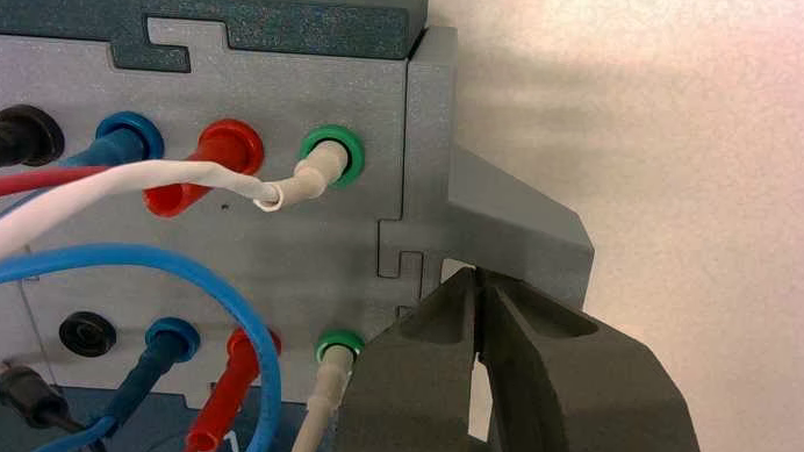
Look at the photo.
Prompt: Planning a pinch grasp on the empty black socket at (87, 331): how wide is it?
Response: 17 millimeters

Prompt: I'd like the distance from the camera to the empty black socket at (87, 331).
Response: 141 millimeters

